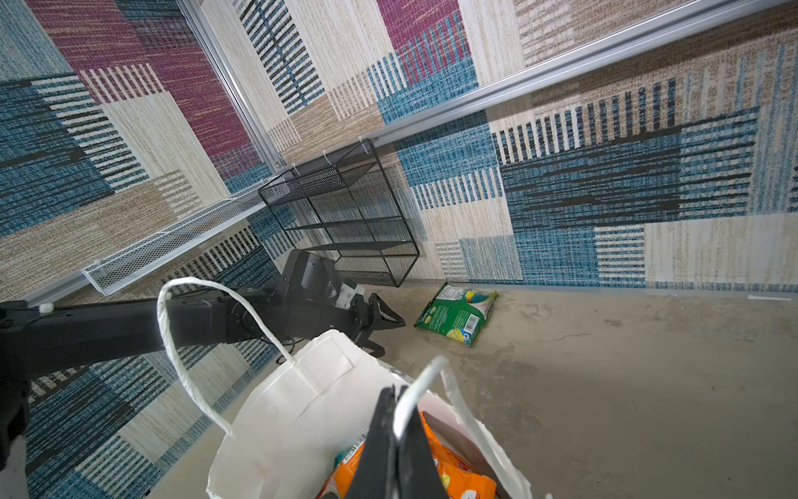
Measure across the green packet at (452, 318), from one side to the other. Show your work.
Real span ≈ 10.8 cm
Opposite edges: (446, 336), (464, 288)
Apparent span = √((464 − 446)² + (336 − 288)²) = 51 px
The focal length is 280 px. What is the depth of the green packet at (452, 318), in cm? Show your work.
Distance from the camera = focal length × real span ÷ apparent span = 280 × 10.8 ÷ 51 = 59.3 cm
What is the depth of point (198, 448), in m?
0.61
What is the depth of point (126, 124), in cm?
61.7
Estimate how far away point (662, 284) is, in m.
0.50
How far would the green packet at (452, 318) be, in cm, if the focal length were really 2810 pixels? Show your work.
Distance from the camera = focal length × real span ÷ apparent span = 2810 × 10.8 ÷ 51 = 595.1 cm
